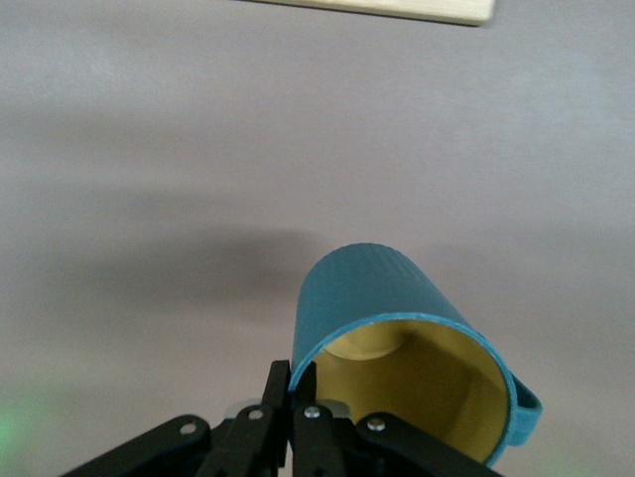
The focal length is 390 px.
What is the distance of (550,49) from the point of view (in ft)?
1.144

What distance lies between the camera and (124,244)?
1.378 ft

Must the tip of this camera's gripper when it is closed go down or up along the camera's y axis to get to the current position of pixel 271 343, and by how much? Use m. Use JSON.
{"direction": "down", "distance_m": 0.057}

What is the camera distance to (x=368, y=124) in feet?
1.230

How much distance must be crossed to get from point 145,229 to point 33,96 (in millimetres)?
171

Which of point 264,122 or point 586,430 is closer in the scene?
point 264,122

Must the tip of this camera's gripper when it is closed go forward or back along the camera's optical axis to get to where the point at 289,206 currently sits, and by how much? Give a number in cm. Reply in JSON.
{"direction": "forward", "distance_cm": 23.5}

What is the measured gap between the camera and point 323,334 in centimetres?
12.4

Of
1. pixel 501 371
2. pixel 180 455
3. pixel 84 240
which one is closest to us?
pixel 180 455

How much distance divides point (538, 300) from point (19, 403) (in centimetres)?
62.9

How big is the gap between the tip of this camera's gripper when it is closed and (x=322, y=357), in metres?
0.051

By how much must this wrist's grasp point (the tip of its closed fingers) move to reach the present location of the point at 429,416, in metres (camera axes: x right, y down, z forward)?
(0.059, 0.018, 0.005)

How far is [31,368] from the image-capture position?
464 mm

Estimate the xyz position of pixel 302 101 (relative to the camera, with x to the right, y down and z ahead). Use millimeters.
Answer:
(-17, -135, 374)

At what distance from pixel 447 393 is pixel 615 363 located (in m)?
0.371

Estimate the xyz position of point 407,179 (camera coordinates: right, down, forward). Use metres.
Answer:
(0.088, -0.061, 0.385)

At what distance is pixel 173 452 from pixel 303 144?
0.322 meters

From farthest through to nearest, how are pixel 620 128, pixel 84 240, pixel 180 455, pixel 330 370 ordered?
pixel 84 240
pixel 620 128
pixel 330 370
pixel 180 455

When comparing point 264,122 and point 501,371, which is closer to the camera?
point 501,371

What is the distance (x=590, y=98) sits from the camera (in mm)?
356

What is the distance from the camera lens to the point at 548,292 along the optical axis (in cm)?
40.3

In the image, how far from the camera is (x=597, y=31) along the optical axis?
34.3 centimetres

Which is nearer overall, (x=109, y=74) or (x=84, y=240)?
(x=109, y=74)

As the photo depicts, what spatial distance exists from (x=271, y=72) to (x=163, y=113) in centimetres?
11.7

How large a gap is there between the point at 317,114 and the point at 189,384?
0.342 metres

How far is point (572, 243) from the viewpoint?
38.9cm

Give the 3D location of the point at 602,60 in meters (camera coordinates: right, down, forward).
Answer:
(0.259, -0.165, 0.348)
